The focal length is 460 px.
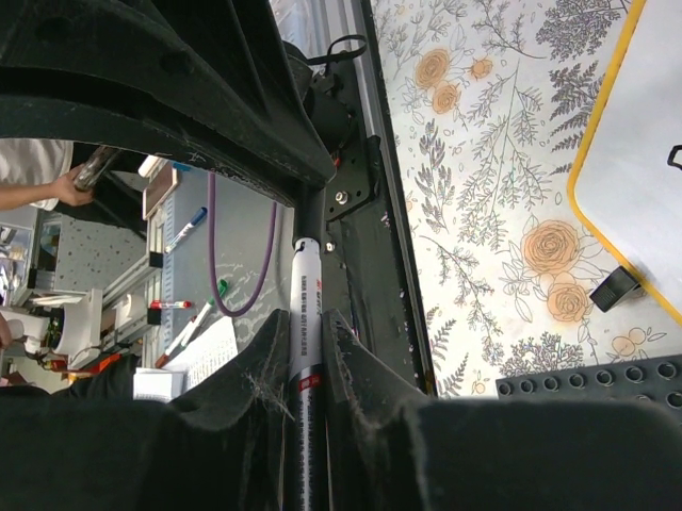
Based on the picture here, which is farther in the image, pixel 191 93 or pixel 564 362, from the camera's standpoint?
pixel 564 362

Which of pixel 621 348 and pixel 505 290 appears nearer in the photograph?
pixel 621 348

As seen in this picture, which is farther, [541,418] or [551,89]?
[551,89]

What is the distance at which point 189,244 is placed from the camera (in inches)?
29.34

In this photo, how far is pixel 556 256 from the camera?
0.334m

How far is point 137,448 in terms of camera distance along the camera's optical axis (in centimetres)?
3.1

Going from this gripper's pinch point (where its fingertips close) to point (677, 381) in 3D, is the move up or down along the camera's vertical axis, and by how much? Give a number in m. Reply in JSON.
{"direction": "down", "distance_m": 0.050}

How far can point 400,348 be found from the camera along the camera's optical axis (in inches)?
16.25

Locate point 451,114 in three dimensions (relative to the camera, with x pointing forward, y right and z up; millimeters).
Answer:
(424, 99, 127)

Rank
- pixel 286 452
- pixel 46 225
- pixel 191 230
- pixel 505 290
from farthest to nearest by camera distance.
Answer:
pixel 46 225, pixel 191 230, pixel 505 290, pixel 286 452

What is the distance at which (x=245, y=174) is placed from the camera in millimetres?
166

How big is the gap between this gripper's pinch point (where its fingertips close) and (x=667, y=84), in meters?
0.190

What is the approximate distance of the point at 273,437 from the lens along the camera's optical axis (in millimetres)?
84

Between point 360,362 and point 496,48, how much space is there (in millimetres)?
387

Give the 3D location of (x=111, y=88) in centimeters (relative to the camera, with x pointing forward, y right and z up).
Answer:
(12.6, -6.5, 4.7)

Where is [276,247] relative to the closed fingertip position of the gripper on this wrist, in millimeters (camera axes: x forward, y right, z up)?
(424, -70, 30)

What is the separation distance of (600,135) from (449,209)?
0.510 ft

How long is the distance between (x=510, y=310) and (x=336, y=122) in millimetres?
259

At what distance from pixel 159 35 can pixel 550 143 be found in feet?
1.037

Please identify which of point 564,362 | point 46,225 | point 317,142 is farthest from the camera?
point 46,225

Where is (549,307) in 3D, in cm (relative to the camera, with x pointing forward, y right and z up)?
(33.2, 14.5, -3.6)

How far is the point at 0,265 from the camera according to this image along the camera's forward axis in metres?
2.025

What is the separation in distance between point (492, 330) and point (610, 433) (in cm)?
34.1

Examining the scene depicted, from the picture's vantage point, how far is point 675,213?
0.233 m

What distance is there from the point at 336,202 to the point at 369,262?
0.274 ft

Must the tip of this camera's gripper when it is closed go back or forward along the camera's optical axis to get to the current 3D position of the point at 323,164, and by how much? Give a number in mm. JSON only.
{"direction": "forward", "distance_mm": 31}

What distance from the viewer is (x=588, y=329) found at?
1.020 feet
